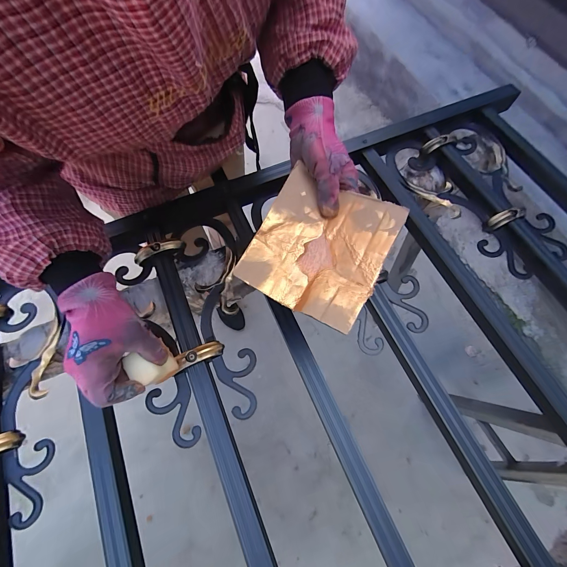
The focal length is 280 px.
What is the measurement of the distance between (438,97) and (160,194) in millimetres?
1334

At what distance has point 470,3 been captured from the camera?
1.259 metres

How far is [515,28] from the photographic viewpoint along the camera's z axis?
115.4 cm

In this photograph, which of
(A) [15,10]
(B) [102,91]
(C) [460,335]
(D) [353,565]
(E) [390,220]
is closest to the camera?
(A) [15,10]

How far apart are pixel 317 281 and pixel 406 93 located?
1482 mm

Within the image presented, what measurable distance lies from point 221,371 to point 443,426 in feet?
0.949

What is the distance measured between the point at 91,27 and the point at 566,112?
155.9 cm

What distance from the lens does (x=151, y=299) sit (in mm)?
434

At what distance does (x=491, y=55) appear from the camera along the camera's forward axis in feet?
3.891

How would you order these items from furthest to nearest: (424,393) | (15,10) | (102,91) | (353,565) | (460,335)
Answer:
(460,335), (353,565), (424,393), (102,91), (15,10)

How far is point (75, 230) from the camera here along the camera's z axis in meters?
0.291

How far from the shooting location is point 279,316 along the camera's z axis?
39.2cm

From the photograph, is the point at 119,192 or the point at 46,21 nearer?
the point at 46,21

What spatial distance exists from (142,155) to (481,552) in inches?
51.91

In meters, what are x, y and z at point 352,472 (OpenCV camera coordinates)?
(0.081, 0.221, 0.324)

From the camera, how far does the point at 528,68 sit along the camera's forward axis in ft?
3.624

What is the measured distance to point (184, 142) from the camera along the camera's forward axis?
0.358m

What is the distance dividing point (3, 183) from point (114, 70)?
16.6 centimetres

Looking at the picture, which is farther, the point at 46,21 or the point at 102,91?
the point at 102,91

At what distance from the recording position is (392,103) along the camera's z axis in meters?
1.405

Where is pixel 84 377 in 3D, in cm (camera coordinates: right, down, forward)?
(-19.6, 9.2, 27.3)

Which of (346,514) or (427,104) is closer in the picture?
(346,514)

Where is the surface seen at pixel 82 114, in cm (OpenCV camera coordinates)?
(-16.7, -14.1, 23.0)
